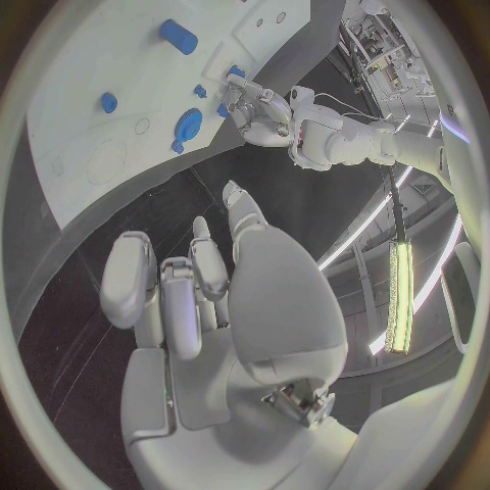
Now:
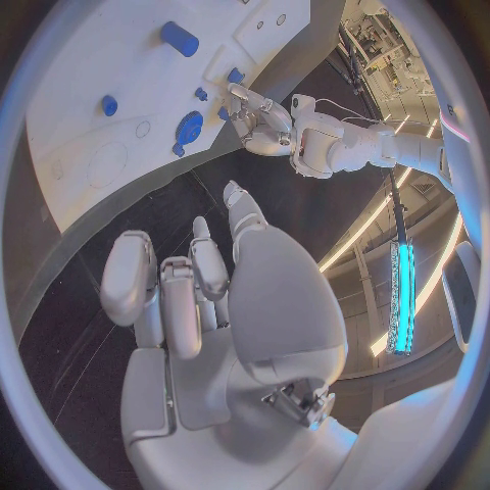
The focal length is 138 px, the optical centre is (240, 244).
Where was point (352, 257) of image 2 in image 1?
[351, 256]
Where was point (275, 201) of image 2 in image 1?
[274, 199]
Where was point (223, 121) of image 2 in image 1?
[222, 119]
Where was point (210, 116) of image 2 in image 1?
[210, 114]
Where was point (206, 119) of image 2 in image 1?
[205, 117]
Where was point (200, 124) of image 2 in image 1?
[199, 121]
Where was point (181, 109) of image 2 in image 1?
[180, 106]
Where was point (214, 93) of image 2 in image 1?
[214, 90]
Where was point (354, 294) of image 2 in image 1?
[353, 293]
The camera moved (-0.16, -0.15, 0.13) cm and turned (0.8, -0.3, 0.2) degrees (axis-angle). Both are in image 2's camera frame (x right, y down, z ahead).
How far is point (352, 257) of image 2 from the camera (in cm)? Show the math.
Match in image 1: (351, 256)
Lens distortion: too large to triangulate
Depth ≈ 217.7 cm
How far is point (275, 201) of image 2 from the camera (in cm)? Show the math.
Match in image 1: (274, 199)
Lens distortion: too large to triangulate
Depth ≈ 102.0 cm
